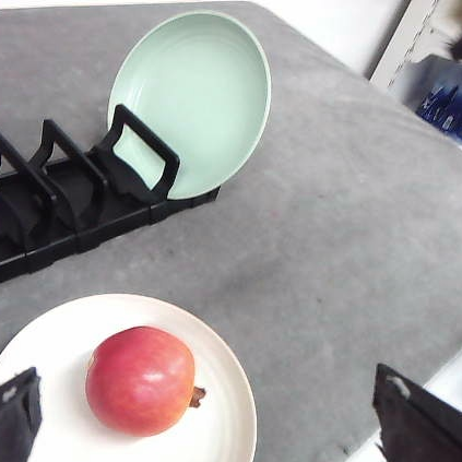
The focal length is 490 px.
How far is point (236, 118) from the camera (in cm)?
53.1
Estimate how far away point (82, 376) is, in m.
0.400
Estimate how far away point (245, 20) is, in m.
1.025
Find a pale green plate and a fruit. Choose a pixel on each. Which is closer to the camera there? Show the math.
Pale green plate: pixel (192, 79), depth ~ 56.6 cm
Fruit: pixel (140, 385), depth ~ 34.4 cm
Compare the depths: 34.4 < 56.6
Closer to the camera: fruit
